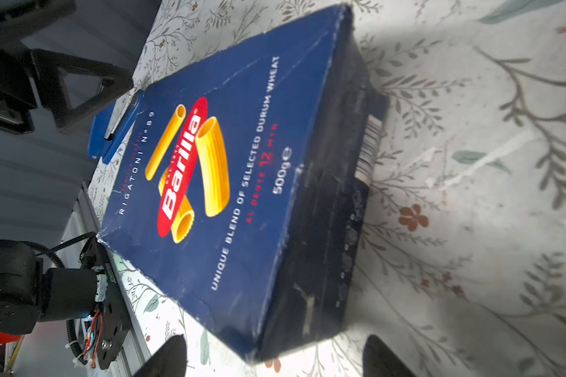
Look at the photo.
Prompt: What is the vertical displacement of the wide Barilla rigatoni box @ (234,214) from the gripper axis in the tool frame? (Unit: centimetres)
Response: Up 3.7 centimetres.

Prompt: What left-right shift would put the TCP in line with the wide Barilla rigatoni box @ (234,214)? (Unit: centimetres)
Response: Left 1.6 centimetres.

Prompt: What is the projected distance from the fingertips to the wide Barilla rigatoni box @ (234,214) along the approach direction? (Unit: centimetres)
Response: Roughly 3.5 centimetres.

